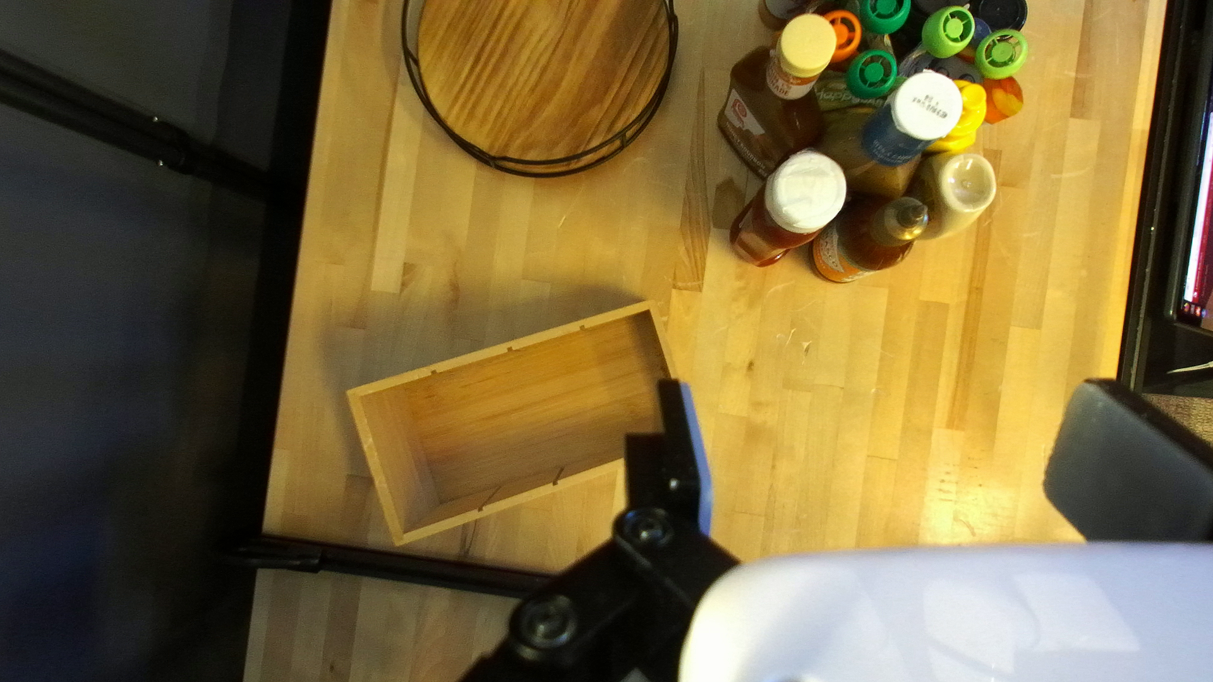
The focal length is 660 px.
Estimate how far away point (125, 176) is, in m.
0.61
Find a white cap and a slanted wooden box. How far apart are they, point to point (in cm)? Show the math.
White cap: pixel (806, 183), depth ≈ 46.5 cm
Slanted wooden box: pixel (494, 425), depth ≈ 61.4 cm
Offset across the image ≈ 30.5 cm
Depth offset = 61.4 − 46.5 = 14.9 cm
Distance = √(offset across the image² + depth offset²) = √(30.5² + 14.9²) = 33.9 cm
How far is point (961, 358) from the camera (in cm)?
60.7
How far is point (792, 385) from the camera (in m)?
0.61
